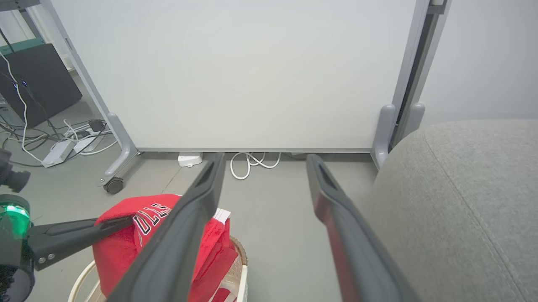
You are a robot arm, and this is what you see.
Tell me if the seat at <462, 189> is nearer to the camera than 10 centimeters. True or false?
False.

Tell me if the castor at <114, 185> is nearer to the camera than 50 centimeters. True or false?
False.

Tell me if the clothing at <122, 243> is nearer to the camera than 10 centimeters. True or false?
False.

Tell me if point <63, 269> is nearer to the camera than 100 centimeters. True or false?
True.

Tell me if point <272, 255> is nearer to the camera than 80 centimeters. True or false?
True.

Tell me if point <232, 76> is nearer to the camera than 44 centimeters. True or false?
False.

